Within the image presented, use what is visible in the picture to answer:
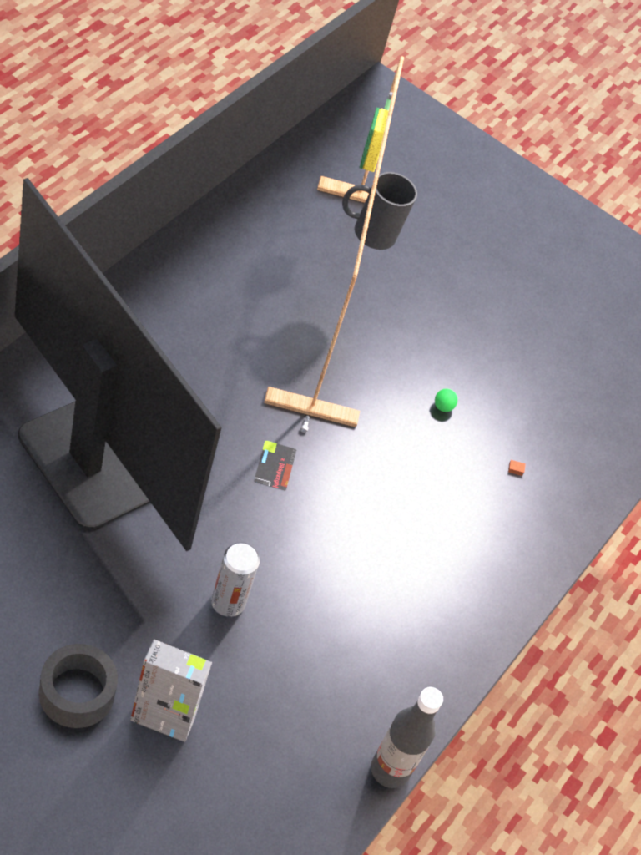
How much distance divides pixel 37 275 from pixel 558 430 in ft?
3.072

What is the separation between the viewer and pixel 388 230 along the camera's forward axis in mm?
2498

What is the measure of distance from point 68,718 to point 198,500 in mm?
351

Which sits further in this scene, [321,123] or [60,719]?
[321,123]

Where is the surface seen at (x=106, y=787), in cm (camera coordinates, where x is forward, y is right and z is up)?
(210.8, -29.5, -49.6)

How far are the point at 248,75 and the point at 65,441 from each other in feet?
7.515

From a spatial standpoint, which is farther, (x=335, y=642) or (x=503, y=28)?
(x=503, y=28)

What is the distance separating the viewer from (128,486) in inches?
94.21

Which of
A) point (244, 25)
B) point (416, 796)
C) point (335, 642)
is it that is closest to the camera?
point (335, 642)

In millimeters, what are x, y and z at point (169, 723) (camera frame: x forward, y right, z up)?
(2141, -211, -414)

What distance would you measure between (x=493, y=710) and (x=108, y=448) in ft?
4.369

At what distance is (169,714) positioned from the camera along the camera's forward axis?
2.121m

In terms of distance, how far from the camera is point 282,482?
246.7cm

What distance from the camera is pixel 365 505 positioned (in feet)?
8.117

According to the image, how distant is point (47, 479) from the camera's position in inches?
93.41

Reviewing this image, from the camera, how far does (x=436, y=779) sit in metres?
3.255

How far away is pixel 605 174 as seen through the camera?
450.5cm
